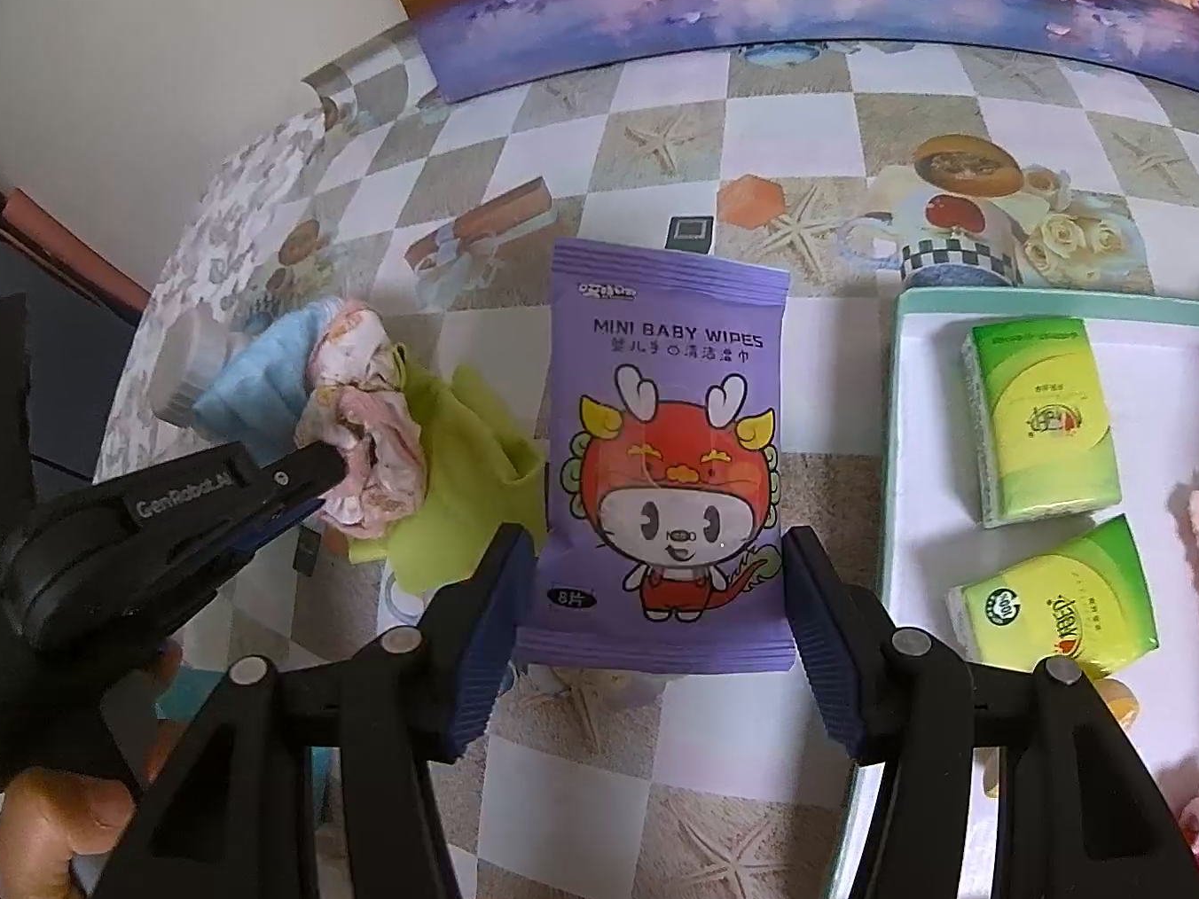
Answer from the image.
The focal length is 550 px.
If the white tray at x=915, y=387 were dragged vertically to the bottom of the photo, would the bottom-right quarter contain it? yes
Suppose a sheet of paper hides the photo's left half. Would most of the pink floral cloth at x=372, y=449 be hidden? yes
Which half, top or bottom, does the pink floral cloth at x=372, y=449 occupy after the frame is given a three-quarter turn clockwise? bottom
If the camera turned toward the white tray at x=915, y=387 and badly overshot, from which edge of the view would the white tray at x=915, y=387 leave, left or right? left
